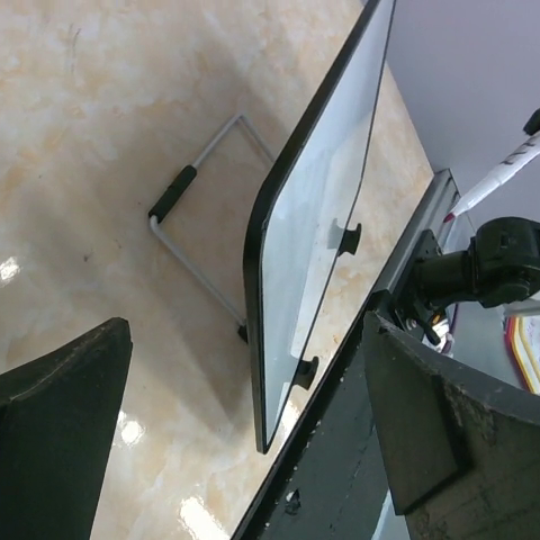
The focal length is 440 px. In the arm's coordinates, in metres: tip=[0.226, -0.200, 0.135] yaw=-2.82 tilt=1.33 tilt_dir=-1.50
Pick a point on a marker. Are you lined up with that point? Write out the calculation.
Marker: at (539, 143)
Where the gripper would land if it went straight down: (82, 365)
Offset right in the picture ~ 0.153 m
Offset up in the picture ~ 0.114 m
Picture right, in the arm's axes = (cos(yaw), sin(yaw)) = (cos(-2.82), sin(-2.82)) = (-0.949, -0.316)
Picture up, in the arm's axes = (-sin(yaw), cos(yaw)) = (0.316, -0.949)
Move = offset right * picture right + offset up * picture up = 0.153 * (-0.949, -0.316) + 0.114 * (0.316, -0.949) = (-0.109, -0.157) m
Target = tip + move = (0.226, -0.200) + (-0.109, -0.157) = (0.117, -0.357) m
Length of the move = sqrt((-0.109)**2 + (-0.157)**2) = 0.191 m
Lined up (within 0.02 m)? 0.191 >= 0.02, so no
